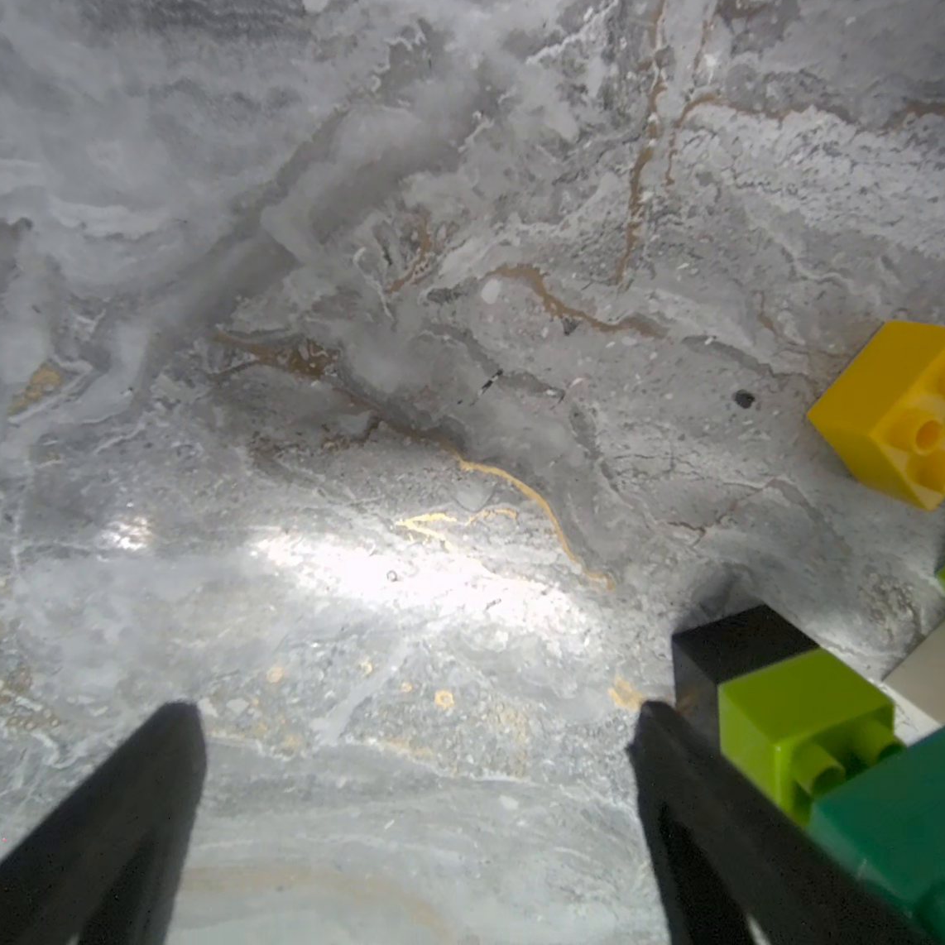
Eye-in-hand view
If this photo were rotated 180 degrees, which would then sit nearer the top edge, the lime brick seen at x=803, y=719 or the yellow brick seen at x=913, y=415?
the lime brick
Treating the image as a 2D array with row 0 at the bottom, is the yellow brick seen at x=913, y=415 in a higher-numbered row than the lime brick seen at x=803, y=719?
yes
